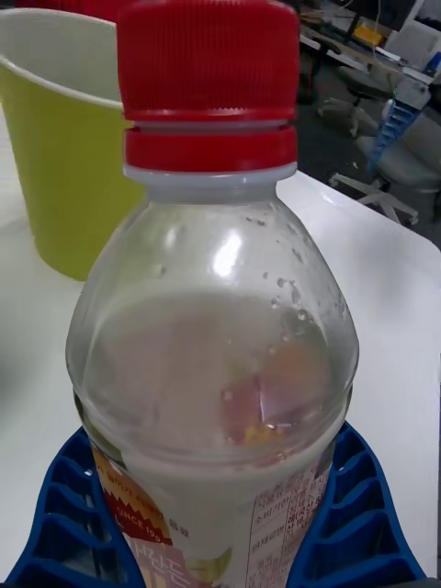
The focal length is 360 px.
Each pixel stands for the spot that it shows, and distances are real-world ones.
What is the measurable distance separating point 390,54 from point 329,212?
10.622ft

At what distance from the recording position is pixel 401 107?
1.314 feet

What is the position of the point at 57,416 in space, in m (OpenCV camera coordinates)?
(-0.149, 0.111, 0.330)

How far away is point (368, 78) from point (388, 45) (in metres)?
0.462

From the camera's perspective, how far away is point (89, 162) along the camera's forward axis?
30.7cm

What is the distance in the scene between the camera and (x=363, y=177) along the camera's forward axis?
287.5 centimetres

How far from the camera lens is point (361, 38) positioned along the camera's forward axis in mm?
3075

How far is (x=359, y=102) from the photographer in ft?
12.423

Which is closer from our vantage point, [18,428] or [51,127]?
[51,127]

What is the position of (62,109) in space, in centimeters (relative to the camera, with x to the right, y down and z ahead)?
(-11.8, -14.0, 27.0)

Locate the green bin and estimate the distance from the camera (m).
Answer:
(55, 155), 0.305 m

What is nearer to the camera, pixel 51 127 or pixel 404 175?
pixel 51 127

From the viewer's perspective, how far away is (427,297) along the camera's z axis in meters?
0.629

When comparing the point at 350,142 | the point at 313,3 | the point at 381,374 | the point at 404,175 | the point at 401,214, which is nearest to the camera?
the point at 381,374

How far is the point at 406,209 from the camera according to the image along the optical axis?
2492 millimetres

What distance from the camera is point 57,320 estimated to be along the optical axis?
0.396 meters

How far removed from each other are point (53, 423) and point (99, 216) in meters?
0.201

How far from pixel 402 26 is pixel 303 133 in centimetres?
102.4

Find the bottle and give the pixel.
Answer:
[216, 367]
